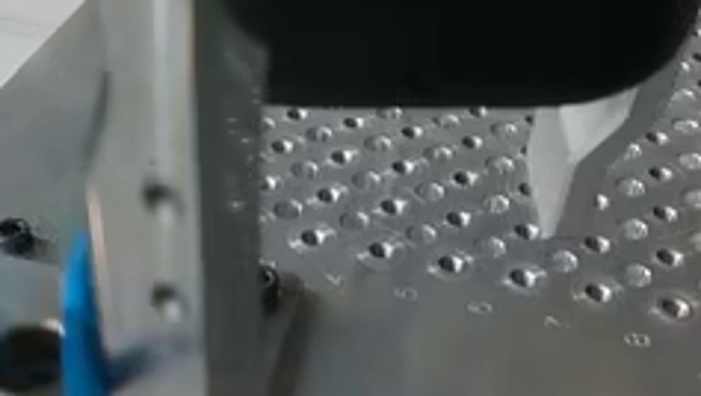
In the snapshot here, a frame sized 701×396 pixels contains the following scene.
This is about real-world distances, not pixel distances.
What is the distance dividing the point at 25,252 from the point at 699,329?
18.2 cm

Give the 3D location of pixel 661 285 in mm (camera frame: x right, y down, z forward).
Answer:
(86, 24, 254)

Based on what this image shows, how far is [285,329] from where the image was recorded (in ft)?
0.750

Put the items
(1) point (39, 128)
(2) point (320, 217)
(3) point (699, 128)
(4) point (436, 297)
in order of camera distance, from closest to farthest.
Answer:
(4) point (436, 297), (2) point (320, 217), (1) point (39, 128), (3) point (699, 128)

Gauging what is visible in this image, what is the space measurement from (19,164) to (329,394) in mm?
127

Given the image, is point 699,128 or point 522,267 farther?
point 699,128

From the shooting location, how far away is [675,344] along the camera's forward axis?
23.8 centimetres

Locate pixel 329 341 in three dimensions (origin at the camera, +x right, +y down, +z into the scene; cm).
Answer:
(-0.5, 3.6, 23.0)

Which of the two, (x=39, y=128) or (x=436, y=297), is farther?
(x=39, y=128)

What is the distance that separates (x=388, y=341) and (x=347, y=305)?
0.61 inches

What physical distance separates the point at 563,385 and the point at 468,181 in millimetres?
81

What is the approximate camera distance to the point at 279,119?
302mm

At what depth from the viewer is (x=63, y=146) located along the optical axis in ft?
0.929

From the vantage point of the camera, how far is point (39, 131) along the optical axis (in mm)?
289

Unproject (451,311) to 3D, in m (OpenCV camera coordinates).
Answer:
(0.027, 0.030, 0.241)

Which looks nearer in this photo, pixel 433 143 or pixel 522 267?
pixel 522 267

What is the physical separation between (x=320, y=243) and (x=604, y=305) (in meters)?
0.079

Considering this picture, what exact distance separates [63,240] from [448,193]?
11.5cm

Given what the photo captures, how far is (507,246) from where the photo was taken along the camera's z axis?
262 mm

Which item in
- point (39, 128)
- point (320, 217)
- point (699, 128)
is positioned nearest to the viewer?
point (320, 217)

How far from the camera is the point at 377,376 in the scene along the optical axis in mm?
223

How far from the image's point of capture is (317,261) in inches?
9.90

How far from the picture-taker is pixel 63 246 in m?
0.249
